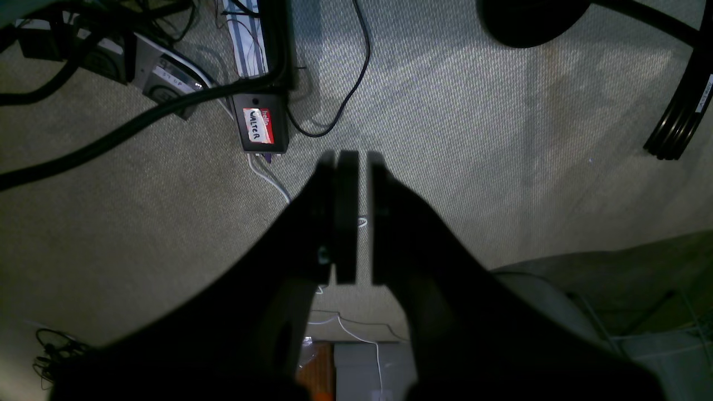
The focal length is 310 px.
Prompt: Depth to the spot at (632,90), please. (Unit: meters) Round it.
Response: It's 0.65 meters away.

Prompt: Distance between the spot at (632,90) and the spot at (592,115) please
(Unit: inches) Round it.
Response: About 3 inches.

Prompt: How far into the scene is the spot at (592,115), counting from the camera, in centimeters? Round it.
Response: Roughly 68 centimeters.

